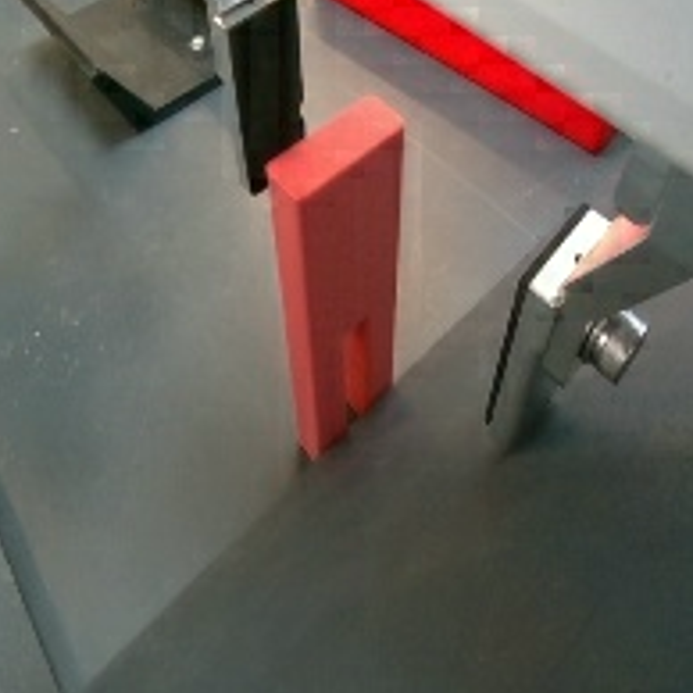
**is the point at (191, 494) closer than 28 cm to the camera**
yes

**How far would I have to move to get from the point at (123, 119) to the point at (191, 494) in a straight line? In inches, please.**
8.1 in

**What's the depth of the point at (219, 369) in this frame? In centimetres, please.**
24.8 cm

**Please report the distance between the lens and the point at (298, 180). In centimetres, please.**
14.9 cm

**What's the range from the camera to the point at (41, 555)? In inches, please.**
8.1 in

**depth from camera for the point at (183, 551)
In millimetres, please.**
207 mm

